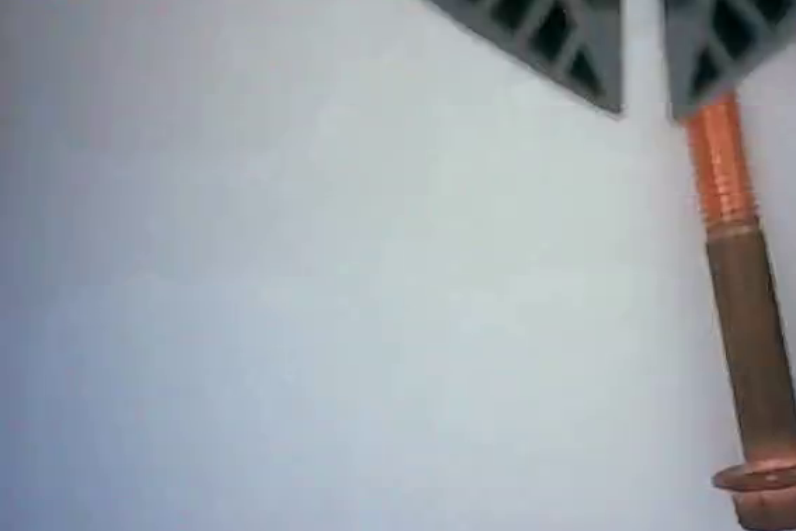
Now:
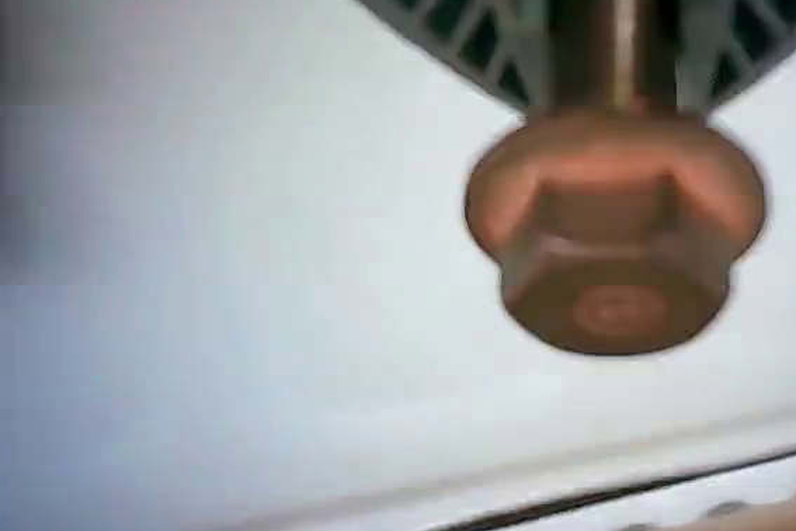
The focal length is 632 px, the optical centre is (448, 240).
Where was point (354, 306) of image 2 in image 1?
[423, 206]
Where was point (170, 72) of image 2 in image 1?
out of view
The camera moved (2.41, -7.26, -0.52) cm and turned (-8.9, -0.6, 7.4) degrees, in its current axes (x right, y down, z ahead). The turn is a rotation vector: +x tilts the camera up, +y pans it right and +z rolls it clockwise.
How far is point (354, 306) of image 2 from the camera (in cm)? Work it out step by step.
Same point in image 1: (423, 206)
Lens distortion: small
With the camera's turn undone = (423, 206) rotated by (8.9, 0.6, -7.4) degrees = (418, 109)
Shift in y = 109 - 306 = -197 px
Pixels from centre = 109 - 240 = -131 px
Depth = (focal length * move down - pixels from centre * move ahead) / shift = (632 * (-7.26) - (-131) * (-0.52)) / (-197) = (-4588.32 - 68.12) / (-197) = -4656.44 / (-197) = 23.6 cm
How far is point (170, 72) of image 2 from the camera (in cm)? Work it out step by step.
Same point in image 1: out of view, so can't triangulate
Depth by eye: about 22.7 cm
